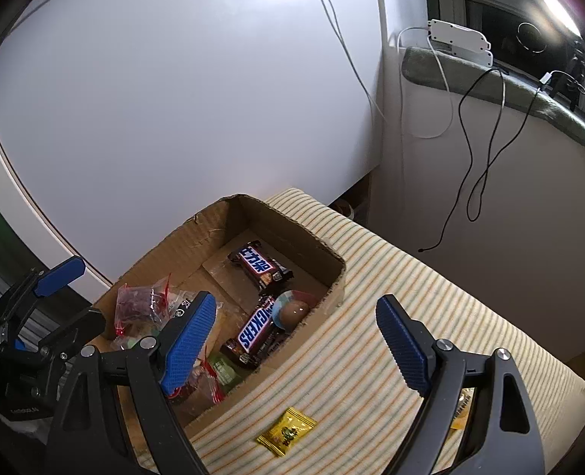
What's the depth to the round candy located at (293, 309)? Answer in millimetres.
194
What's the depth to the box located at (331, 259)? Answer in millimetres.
198
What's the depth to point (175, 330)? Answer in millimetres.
78
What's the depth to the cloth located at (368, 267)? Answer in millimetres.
245
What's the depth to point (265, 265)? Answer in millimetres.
227
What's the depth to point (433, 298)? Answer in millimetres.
205
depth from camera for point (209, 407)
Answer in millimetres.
128
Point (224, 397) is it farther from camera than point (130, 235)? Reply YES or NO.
NO.
